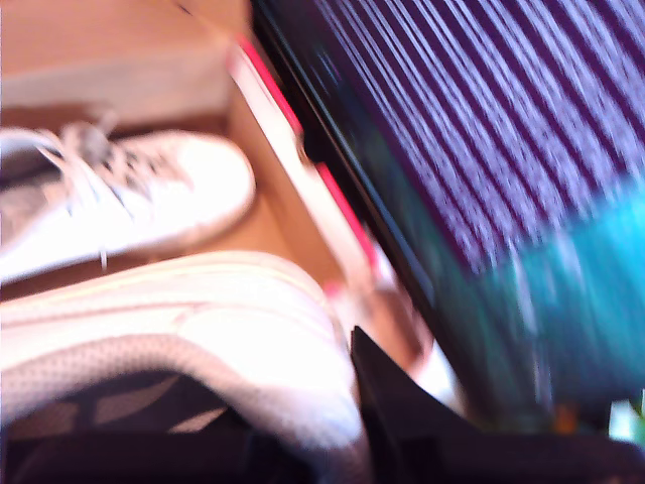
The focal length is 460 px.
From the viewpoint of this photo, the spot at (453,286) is 315 mm away.
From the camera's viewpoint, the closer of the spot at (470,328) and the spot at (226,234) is the spot at (470,328).
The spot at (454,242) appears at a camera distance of 304 mm.
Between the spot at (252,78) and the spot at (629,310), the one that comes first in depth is the spot at (629,310).
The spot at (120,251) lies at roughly 345 mm from the camera.
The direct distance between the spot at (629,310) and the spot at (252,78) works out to 296 mm.
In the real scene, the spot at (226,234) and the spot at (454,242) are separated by 208 mm, point to point.
